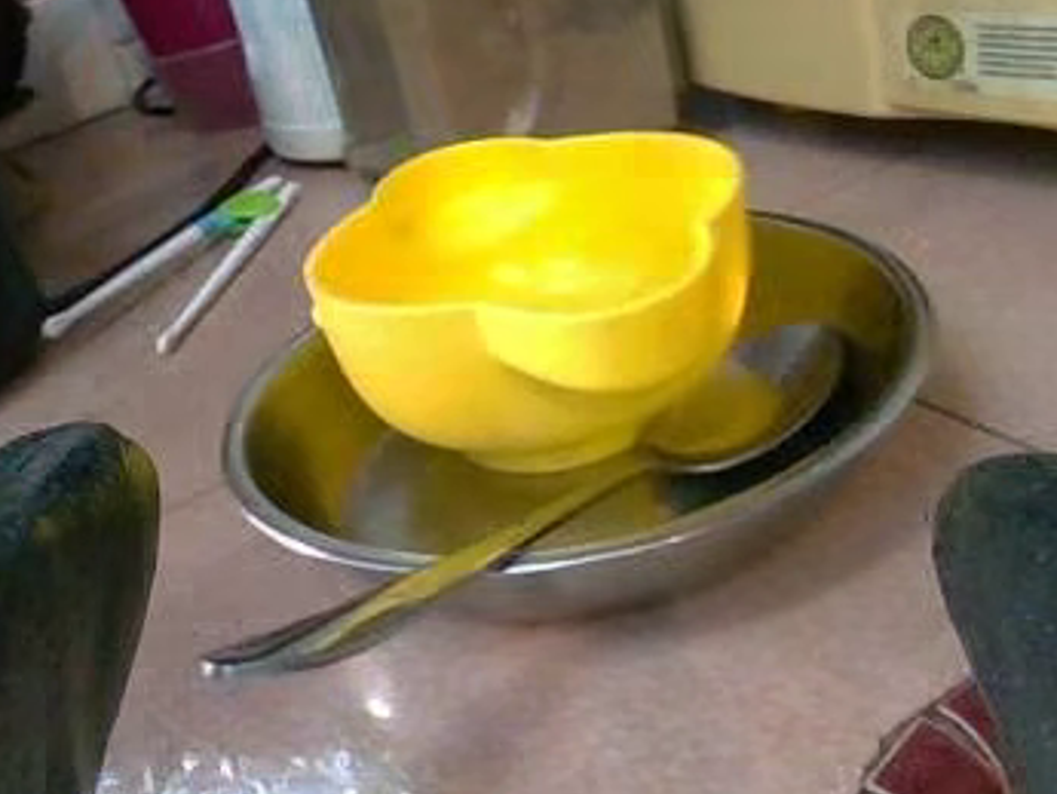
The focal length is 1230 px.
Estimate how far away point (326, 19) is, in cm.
45.0
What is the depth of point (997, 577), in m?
0.092
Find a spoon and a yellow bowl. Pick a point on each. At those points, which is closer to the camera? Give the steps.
Spoon: pixel (776, 378), depth ≈ 27.5 cm
Yellow bowl: pixel (510, 332), depth ≈ 24.0 cm
Depths: 24.0 < 27.5
Closer to the camera: yellow bowl
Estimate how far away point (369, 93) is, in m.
0.447
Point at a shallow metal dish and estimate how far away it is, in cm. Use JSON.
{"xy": [372, 501], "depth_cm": 28.6}
